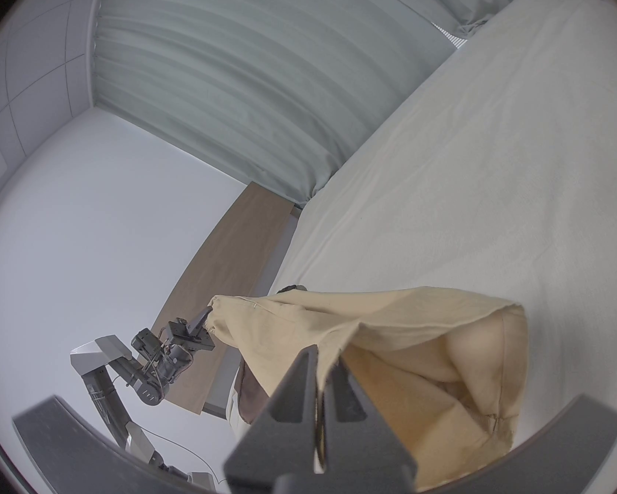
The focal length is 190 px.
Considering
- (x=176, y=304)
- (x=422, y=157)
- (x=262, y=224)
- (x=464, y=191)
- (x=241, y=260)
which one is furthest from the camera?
(x=262, y=224)

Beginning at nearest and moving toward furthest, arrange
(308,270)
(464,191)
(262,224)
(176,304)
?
1. (464,191)
2. (308,270)
3. (176,304)
4. (262,224)

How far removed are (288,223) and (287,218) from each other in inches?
1.69

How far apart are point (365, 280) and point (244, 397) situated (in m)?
0.498

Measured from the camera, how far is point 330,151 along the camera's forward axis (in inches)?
43.68

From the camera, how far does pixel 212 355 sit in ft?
2.711

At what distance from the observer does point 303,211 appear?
1.435m

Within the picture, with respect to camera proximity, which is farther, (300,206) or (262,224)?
(300,206)

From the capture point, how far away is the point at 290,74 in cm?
80.7

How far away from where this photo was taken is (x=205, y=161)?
4.521ft

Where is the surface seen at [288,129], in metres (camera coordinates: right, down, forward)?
(-0.131, -0.720, 1.065)

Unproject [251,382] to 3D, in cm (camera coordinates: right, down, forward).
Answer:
(-17.4, 40.0, 48.6)

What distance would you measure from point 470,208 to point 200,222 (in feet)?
4.461

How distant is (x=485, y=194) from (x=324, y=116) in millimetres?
1024

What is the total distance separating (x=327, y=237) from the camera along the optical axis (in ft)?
2.215

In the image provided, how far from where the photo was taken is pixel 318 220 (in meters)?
0.936

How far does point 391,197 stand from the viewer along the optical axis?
433mm

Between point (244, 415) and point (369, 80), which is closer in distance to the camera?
point (244, 415)

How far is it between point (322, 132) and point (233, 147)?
653mm

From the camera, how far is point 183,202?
1.190m

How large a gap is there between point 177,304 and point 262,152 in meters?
1.093

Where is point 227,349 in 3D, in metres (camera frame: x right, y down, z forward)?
(-0.420, 0.523, 0.875)

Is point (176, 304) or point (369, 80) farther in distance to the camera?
point (176, 304)
